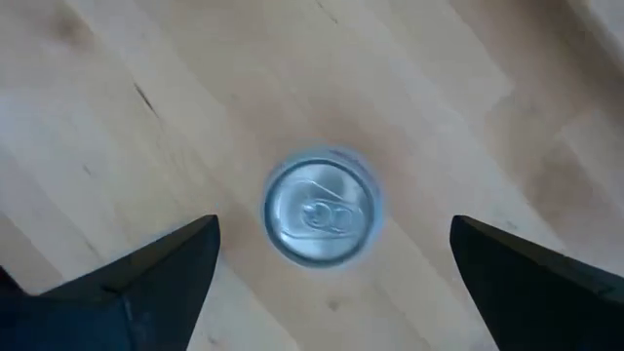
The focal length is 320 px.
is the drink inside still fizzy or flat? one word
Unknown
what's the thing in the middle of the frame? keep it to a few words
A drink can
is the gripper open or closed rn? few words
Open, jaws spread apart
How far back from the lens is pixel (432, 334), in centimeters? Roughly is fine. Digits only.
28
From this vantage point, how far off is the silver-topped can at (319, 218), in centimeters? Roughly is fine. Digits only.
27
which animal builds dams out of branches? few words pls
The beaver
